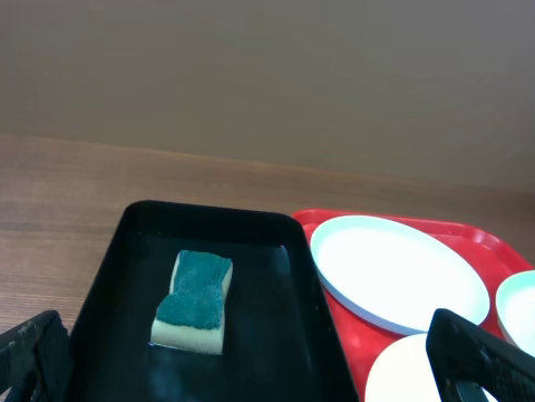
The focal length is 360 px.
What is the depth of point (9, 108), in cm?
56.6
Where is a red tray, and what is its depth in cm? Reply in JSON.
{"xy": [496, 261], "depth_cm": 46.2}
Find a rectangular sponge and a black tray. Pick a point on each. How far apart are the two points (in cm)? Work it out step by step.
Rectangular sponge: pixel (188, 322), depth ≈ 26.9 cm
Black tray: pixel (281, 363), depth ≈ 28.3 cm
Difference in the image plane ≈ 7.9 cm
Depth difference = 28.3 − 26.9 = 1.4 cm
Total distance = √(difference in the image plane² + depth difference²) = √(7.9² + 1.4²) = 8.0 cm
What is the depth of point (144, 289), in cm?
32.8
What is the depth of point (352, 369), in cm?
29.1
